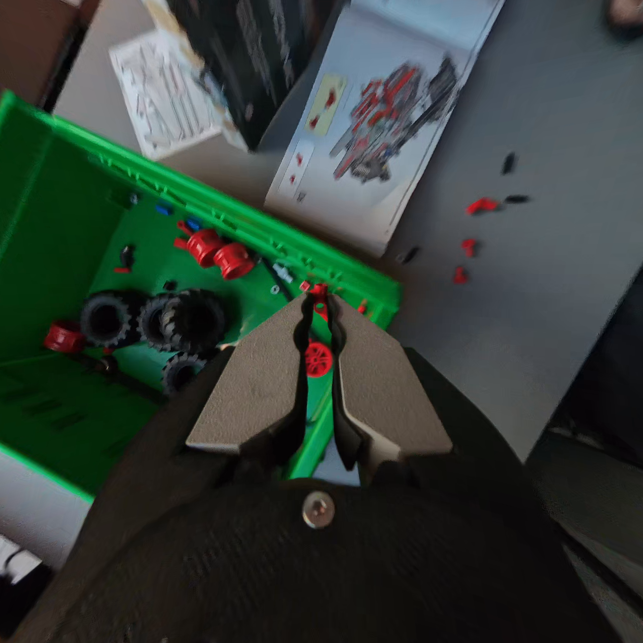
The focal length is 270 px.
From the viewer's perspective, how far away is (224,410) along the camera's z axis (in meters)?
0.07

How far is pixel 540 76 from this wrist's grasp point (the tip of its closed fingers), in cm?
30.3

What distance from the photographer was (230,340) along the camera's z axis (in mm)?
269

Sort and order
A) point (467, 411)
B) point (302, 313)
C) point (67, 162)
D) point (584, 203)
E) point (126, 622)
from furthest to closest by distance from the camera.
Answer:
point (584, 203) > point (67, 162) > point (302, 313) > point (467, 411) > point (126, 622)

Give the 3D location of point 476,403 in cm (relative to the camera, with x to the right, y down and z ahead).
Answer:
(14.9, 7.9, 25.9)

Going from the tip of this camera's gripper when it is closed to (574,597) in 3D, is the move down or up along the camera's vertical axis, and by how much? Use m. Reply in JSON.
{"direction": "down", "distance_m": 0.059}

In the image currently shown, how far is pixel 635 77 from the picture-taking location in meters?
0.24

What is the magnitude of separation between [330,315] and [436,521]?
0.09 m

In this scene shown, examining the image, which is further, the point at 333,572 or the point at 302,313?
the point at 302,313

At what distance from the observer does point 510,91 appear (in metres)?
0.25

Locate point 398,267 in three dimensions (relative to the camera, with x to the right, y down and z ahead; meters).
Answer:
(0.074, -0.052, 0.260)

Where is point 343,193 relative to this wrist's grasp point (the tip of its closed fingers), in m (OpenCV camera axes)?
(0.021, -0.106, 0.103)

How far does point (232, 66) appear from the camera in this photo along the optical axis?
189 mm

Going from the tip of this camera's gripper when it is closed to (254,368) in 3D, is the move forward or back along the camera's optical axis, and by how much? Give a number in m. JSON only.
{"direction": "back", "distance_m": 0.066}

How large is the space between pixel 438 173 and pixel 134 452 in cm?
29.9

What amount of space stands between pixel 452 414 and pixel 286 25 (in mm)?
294

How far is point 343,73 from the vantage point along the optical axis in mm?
244

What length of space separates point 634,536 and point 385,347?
0.42 meters

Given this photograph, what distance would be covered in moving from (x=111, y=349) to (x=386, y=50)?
1.244ft

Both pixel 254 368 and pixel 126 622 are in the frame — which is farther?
pixel 254 368

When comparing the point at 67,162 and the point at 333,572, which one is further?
the point at 67,162

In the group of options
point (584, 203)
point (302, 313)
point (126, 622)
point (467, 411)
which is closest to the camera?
point (126, 622)

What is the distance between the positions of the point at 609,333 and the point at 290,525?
385 millimetres

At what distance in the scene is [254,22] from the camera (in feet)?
0.60

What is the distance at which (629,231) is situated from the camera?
246mm

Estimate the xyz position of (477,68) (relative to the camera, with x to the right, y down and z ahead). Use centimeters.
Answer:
(14.4, -23.4, 24.9)

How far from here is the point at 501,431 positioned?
0.26 metres
